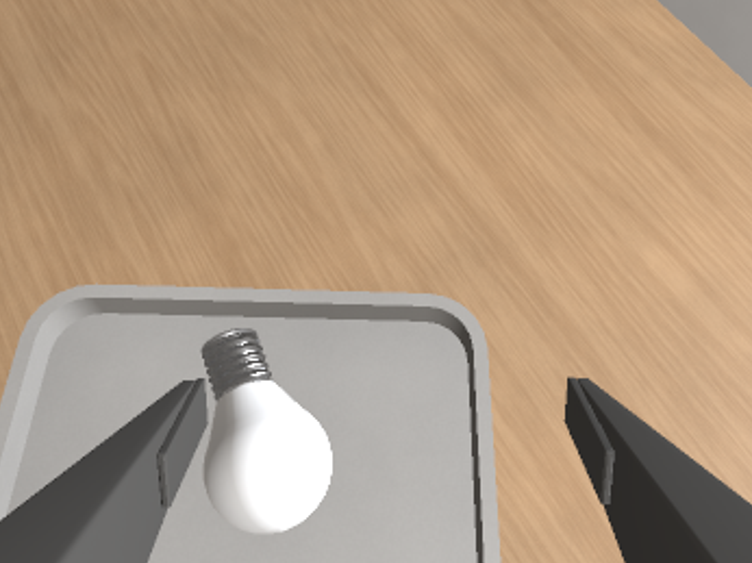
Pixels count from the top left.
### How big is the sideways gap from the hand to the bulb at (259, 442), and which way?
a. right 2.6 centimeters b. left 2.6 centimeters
b.

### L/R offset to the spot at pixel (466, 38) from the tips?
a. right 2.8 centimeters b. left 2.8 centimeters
a.

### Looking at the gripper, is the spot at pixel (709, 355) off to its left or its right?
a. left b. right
b.

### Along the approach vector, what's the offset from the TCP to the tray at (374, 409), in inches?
0.9 inches

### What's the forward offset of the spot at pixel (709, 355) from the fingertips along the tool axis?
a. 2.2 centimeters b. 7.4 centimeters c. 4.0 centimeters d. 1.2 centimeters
c.

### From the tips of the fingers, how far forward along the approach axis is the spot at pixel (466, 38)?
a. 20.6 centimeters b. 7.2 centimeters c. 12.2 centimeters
c.

